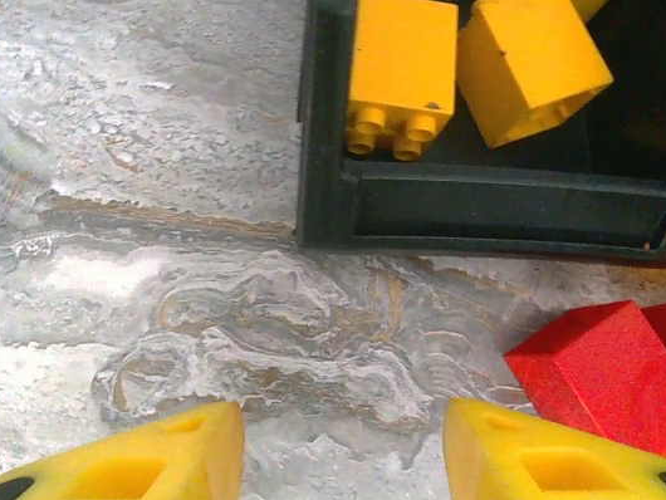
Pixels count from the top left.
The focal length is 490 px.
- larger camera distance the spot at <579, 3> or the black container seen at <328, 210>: The spot at <579, 3>.
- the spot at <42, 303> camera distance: 153 millimeters.
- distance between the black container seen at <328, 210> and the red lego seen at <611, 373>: 92 millimeters.
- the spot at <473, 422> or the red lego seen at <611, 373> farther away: The red lego seen at <611, 373>.
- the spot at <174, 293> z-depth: 159 millimeters.
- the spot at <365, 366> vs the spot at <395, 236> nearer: The spot at <395, 236>.
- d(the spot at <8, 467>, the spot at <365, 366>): 109 millimeters.
